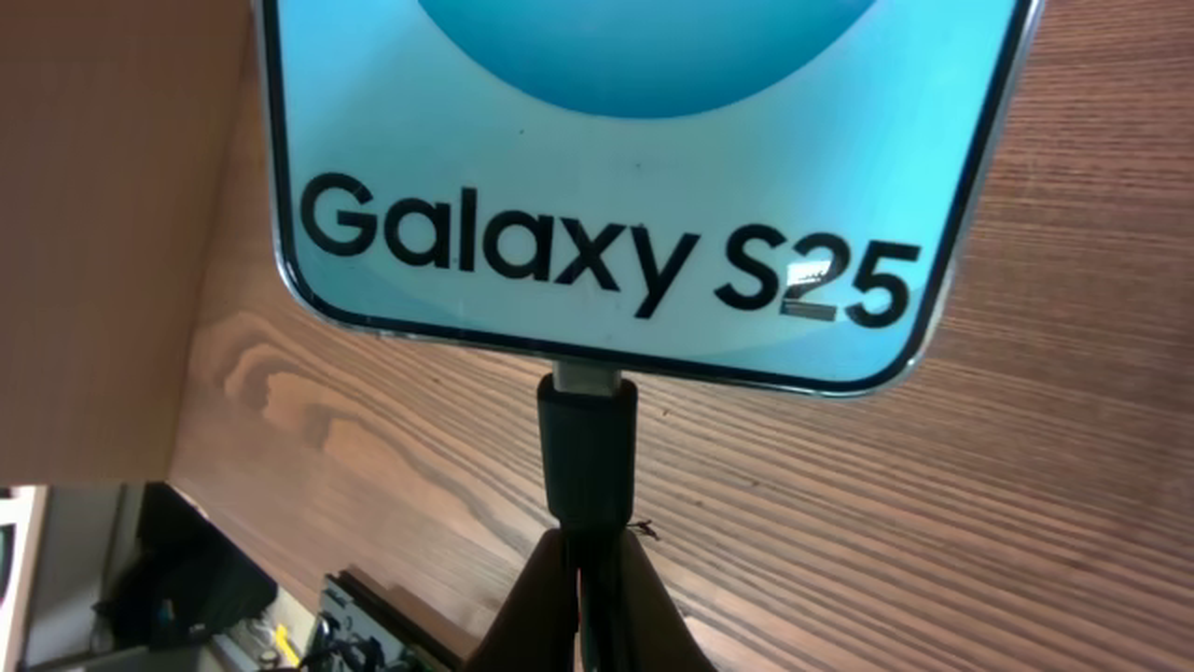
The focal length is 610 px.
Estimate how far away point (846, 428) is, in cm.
29.2
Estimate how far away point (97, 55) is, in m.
0.624
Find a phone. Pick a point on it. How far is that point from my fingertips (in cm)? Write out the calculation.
Where the fingertips would meet: pixel (589, 556), depth ≈ 9.5 cm
Phone: pixel (640, 185), depth ≈ 6.1 cm
Ahead = object depth − fingertip depth = 6.1 − 9.5 = -3.4 cm
Right of the fingertips ≈ 0.5 cm
Down from the fingertips ≈ -5.0 cm
Distance = √(ahead² + right² + down²) = √((-3.4)² + 0.5² + (-5.0)²) = 6.1 cm
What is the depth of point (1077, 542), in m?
0.238
